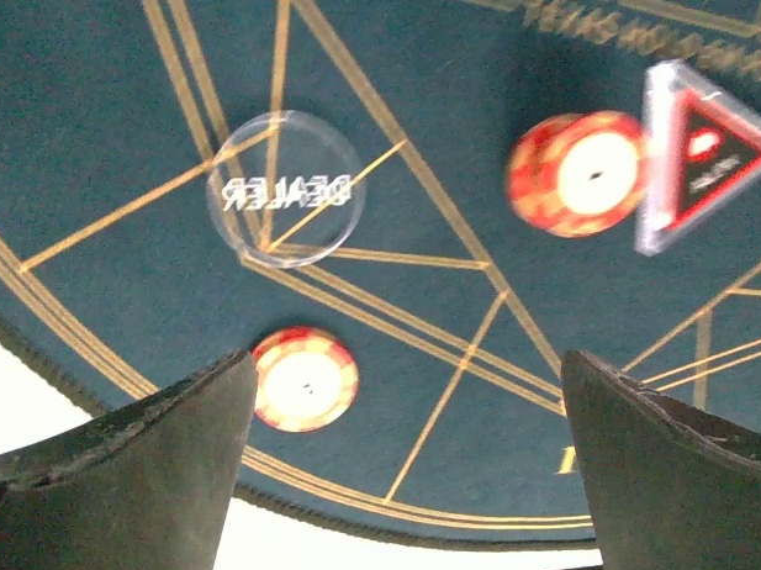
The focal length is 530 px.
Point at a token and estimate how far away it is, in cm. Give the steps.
Location: (306, 364)
Edges: (304, 326), (308, 431)
Size in pixels = √((308 − 304)² + (431 − 326)²) = 105 px
True size ≈ 4.3 cm
Depth = focal length × true size ÷ size in pixels = 530 × 4.3 ÷ 105 = 21.7 cm
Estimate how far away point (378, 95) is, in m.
0.180
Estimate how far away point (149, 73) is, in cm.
16.2
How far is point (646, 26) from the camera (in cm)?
19.1
